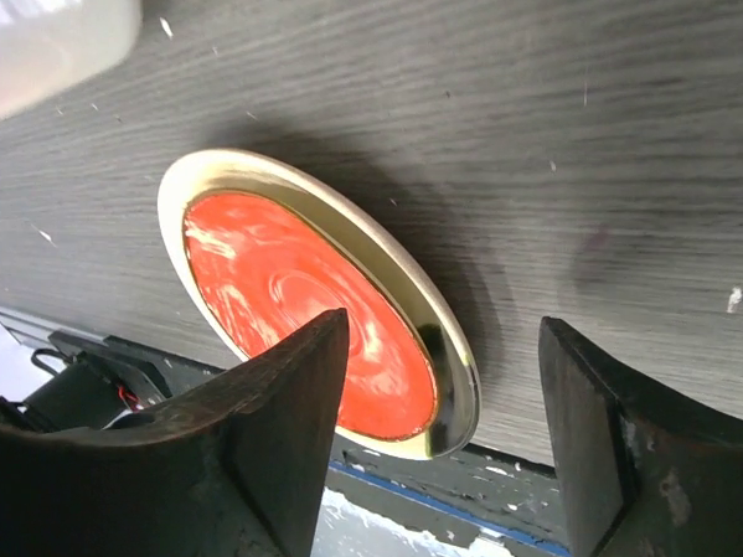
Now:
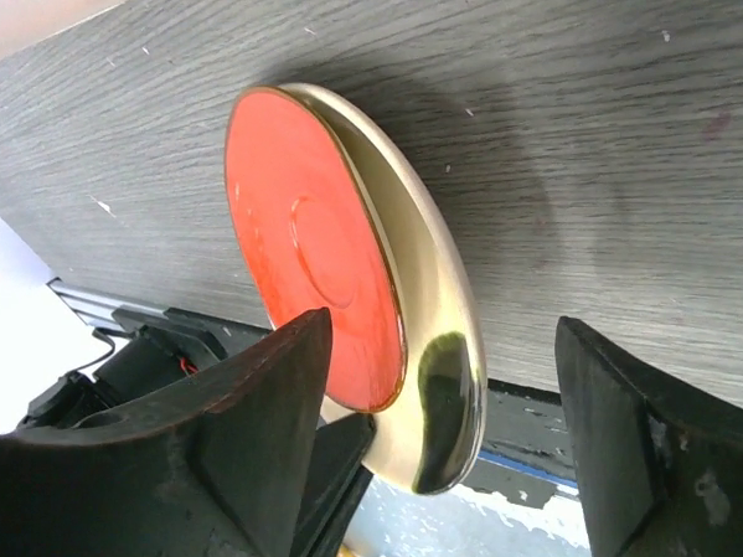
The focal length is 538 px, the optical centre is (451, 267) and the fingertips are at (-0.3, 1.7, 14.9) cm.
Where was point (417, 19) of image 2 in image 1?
[347, 120]
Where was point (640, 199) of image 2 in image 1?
[539, 290]
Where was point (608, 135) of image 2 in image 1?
[510, 236]
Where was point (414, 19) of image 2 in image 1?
[344, 120]
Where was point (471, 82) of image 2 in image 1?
[393, 177]
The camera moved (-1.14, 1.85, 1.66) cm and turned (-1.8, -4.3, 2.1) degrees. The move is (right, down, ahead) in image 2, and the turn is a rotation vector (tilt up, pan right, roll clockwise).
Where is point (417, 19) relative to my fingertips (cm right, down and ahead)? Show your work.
In image 1: (347, 120)
Lens distortion: small
Without the rotation = (347, 120) rotated by (1.8, 4.3, -2.1) degrees = (382, 107)
Disparity in y = 107 - 19 = 88 px
Pixels from centre = 107 - 267 = -160 px
Depth = (focal length × move down - pixels from centre × move ahead) / disparity = (538 × 1.85 - (-160) × 1.66) / 88 = (995.3 - (-265.6)) / 88 = 1260.9 / 88 = 14.3 cm
Right of the camera = (x - centre x) × depth / focal length = (417 - 451) × 14.3 / 538 = -0.9 cm
Down from the camera = (y - centre y) × depth / focal length = (19 - 267) × 14.3 / 538 = -6.6 cm
Offset = (right, down, depth) - fingertips = (-0.9, -6.6, 14.3) - (-0.3, 1.7, 14.9) = (-0.6, -8.3, -0.6) cm
Would closing now pinch that exact spot? no
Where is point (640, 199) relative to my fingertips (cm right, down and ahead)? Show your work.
In image 1: (539, 290)
Lens distortion: small
Without the rotation = (539, 290) rotated by (1.8, 4.3, -2.1) degrees = (581, 269)
Disparity in y = 269 - 199 = 70 px
Pixels from centre = 269 - 267 = 2 px
Depth = (focal length × move down - pixels from centre × move ahead) / disparity = (538 × 1.85 - 2 × 1.66) / 70 = (995.3 - 3.32) / 70 = 991.98 / 70 = 14.2 cm
Right of the camera = (x - centre x) × depth / focal length = (640 - 451) × 14.2 / 538 = 5.0 cm
Down from the camera = (y - centre y) × depth / focal length = (199 - 267) × 14.2 / 538 = -1.8 cm
Offset = (right, down, depth) - fingertips = (5.0, -1.8, 14.2) - (-0.3, 1.7, 14.9) = (5.3, -3.5, -0.7) cm
Would closing now pinch that exact spot? no
